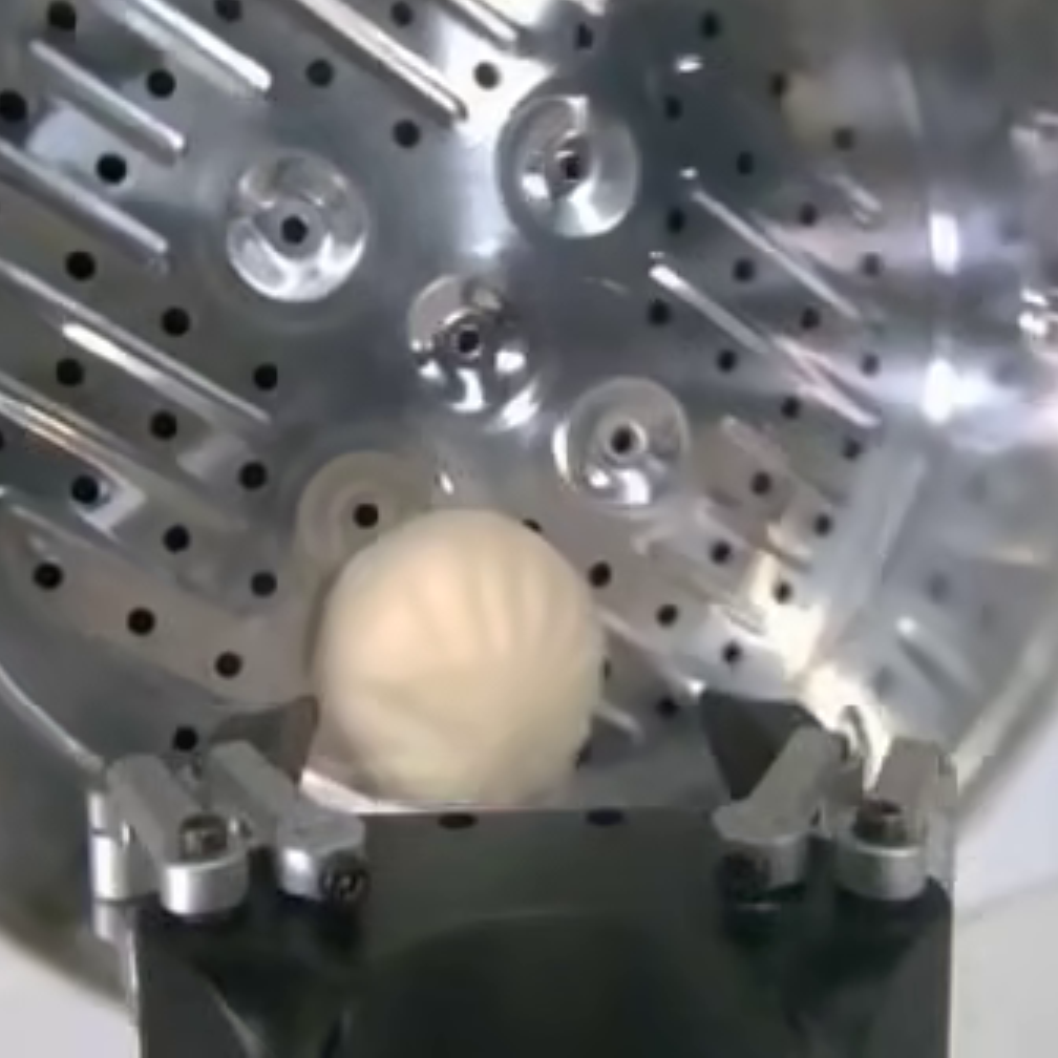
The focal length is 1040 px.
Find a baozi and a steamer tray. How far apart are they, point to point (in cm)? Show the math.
Baozi: pixel (455, 653), depth ≈ 23.7 cm
Steamer tray: pixel (420, 218), depth ≈ 25.8 cm
Offset in the image plane ≈ 10.5 cm
Depth offset = 25.8 − 23.7 = 2.1 cm
Straight-line distance = √(offset in the image plane² + depth offset²) = √(10.5² + 2.1²) = 10.7 cm
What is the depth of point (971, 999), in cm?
51.6
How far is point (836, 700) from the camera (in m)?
0.288
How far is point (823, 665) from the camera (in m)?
0.301
